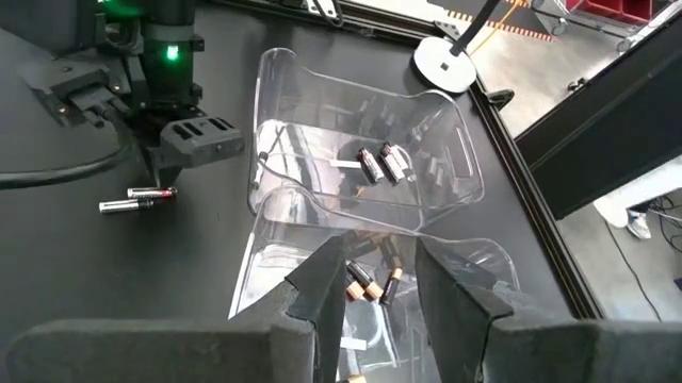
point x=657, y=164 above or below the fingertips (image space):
Above.
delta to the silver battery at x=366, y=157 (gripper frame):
Right by 0.015 m / down by 0.063 m / forward by 0.361 m.
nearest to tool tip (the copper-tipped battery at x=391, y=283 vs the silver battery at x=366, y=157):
The copper-tipped battery.
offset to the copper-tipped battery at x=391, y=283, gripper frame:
Right by 0.038 m / down by 0.168 m / forward by 0.220 m.
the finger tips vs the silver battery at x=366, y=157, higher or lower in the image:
Lower.
